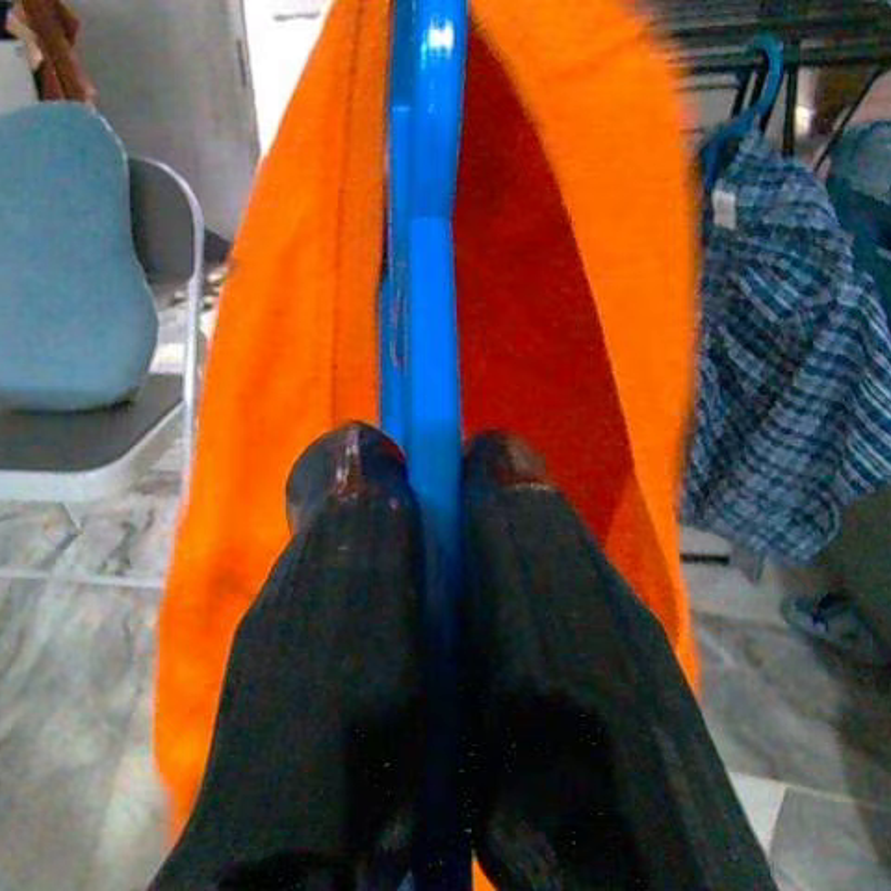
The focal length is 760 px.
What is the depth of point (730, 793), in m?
0.06
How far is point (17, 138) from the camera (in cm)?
103.8
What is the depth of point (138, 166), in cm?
106.4
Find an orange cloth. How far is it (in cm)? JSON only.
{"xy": [576, 214], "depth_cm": 10.7}
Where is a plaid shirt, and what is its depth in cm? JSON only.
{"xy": [810, 418], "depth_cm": 66.3}
